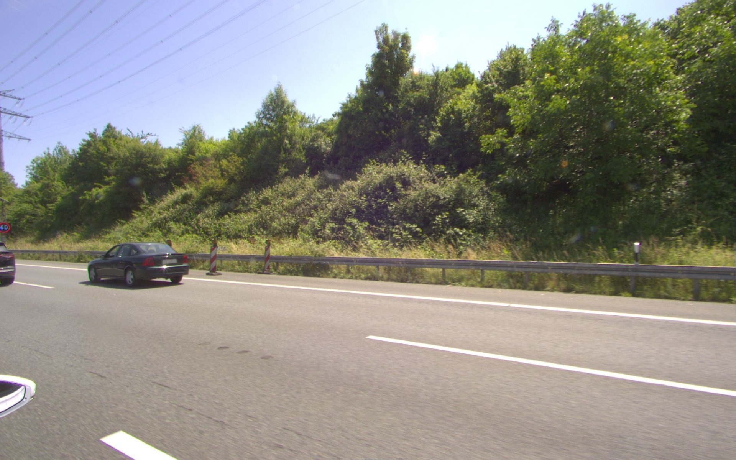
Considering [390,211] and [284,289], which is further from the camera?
[390,211]

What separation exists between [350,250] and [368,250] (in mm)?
1107

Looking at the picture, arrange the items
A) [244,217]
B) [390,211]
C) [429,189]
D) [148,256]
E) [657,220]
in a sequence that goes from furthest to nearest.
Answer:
[244,217], [390,211], [429,189], [657,220], [148,256]

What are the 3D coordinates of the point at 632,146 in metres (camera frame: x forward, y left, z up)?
(13.63, -9.55, 3.15)

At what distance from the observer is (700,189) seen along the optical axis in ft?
44.4

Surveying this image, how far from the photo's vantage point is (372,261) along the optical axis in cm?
1444

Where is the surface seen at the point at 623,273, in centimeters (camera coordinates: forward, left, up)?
(1013, -685, -94)

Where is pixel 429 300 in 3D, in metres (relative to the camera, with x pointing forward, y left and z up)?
(9.24, -1.51, -1.50)

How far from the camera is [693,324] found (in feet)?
21.5

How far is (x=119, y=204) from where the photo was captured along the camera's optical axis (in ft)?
123

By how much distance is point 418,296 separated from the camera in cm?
1010

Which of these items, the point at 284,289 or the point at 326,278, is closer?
the point at 284,289

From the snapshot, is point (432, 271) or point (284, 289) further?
point (432, 271)

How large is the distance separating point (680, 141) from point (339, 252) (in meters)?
13.8

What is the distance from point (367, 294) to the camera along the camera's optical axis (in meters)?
10.4

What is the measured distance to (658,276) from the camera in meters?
9.73

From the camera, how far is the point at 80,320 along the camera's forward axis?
22.9ft

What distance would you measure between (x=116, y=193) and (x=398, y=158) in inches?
1255

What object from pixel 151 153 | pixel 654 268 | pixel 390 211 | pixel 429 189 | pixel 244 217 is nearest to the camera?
pixel 654 268

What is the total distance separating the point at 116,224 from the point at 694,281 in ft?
139

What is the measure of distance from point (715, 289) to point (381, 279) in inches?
363

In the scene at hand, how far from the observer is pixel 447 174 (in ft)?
63.9

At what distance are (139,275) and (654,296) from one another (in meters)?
14.7
